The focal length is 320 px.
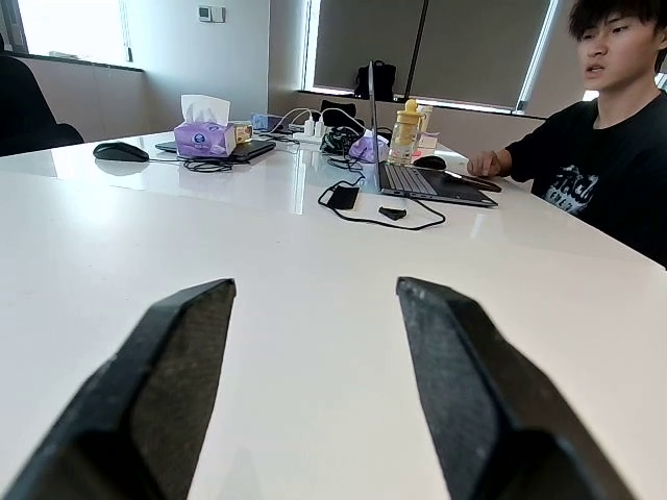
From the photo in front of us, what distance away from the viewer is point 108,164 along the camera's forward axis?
0.628 meters

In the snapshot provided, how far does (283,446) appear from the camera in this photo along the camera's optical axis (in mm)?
164

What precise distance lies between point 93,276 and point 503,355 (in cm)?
32.7

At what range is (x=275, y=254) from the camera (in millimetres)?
355

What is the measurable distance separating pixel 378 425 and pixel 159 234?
0.318 metres

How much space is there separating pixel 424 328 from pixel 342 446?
0.386 ft

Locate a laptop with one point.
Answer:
(402, 172)

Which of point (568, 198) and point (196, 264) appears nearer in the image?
point (196, 264)

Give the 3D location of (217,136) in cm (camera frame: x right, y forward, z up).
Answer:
(-24.7, 70.4, 29.0)

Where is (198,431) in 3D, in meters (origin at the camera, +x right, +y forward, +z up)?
(-0.030, 0.074, -0.038)

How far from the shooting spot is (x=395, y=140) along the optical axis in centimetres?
93.1

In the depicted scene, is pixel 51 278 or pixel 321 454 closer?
pixel 321 454

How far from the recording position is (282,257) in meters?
0.352

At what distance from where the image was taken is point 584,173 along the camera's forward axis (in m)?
0.733

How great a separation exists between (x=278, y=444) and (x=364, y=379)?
69mm

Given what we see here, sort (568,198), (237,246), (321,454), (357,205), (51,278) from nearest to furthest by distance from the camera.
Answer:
(321,454) → (51,278) → (237,246) → (357,205) → (568,198)

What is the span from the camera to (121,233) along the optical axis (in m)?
0.359

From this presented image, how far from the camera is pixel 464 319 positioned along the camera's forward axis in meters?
0.068
